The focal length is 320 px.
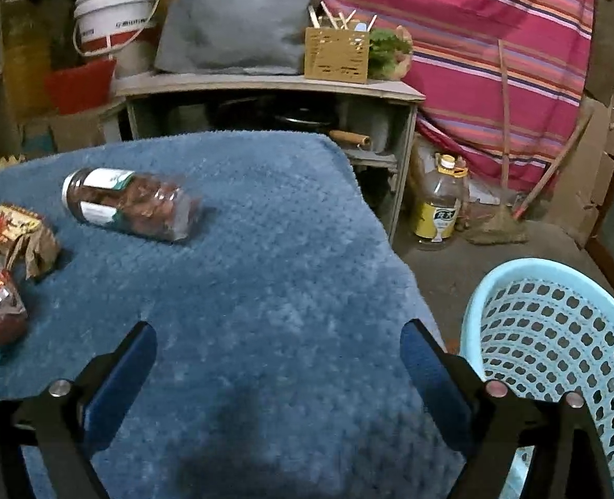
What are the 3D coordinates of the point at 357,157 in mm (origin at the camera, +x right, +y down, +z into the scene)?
(134, -238, 805)

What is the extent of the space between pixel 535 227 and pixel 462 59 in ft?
2.871

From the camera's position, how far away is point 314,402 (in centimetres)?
15.8

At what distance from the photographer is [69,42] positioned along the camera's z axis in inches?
27.73

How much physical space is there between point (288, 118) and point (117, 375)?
780 mm

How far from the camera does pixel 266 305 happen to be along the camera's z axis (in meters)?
0.214

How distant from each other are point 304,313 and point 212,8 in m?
0.812

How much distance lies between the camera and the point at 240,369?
6.81 inches

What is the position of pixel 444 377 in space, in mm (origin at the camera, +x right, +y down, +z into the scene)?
(40, 37, 81)

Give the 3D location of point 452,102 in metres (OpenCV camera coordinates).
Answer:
(0.583, -0.557, 1.058)

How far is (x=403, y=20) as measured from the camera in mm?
867

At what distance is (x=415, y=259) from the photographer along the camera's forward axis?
106.3 centimetres

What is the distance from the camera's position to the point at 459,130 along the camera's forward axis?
1115 millimetres

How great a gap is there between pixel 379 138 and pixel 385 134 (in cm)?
1.8

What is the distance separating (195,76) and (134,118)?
204 mm

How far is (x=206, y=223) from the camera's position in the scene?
285mm

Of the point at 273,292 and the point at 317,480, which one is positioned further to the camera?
the point at 273,292

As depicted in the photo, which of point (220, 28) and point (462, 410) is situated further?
point (220, 28)

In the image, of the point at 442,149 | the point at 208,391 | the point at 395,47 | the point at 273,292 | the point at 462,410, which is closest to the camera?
the point at 462,410

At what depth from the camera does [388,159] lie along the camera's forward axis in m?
0.803

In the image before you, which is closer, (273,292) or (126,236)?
(273,292)

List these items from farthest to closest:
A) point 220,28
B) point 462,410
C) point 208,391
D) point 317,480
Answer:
1. point 220,28
2. point 208,391
3. point 317,480
4. point 462,410

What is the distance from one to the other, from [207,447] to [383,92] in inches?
29.00
